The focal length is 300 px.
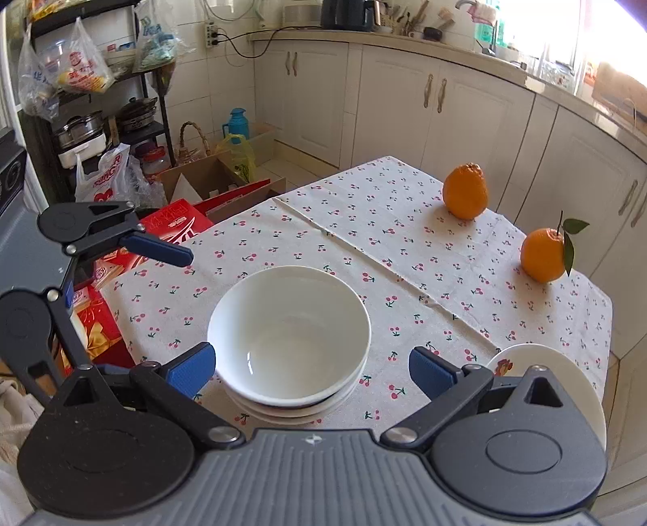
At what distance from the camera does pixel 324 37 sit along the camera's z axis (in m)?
1.07

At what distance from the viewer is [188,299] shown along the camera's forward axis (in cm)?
32.1

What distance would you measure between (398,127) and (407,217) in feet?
2.94

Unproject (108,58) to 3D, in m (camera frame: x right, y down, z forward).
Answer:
(-0.907, -0.971, 0.823)

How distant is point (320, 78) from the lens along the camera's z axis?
4.170 ft

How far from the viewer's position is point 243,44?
1.38 meters

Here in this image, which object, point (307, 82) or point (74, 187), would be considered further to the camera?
point (307, 82)

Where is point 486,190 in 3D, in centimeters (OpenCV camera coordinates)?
(27.9, -14.1, 41.4)

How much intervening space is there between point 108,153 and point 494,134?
142.6 centimetres

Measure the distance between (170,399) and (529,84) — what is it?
3.587 feet

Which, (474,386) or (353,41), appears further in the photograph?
(353,41)

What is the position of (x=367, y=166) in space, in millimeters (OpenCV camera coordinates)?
(109, -222, 564)

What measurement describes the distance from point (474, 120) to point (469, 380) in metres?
1.12

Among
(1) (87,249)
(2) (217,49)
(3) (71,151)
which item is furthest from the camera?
(2) (217,49)

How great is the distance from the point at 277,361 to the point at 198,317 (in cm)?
13.8

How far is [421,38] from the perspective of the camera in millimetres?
1119

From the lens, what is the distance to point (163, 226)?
64.1 cm

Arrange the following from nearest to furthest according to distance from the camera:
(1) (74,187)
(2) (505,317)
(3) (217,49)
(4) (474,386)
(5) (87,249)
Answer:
(4) (474,386) → (5) (87,249) → (2) (505,317) → (1) (74,187) → (3) (217,49)

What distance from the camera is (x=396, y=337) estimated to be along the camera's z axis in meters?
0.30

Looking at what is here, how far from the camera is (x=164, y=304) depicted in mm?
313

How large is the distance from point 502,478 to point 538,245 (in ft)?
1.40

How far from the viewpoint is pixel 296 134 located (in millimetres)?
1638

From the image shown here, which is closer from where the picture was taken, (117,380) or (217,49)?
(117,380)
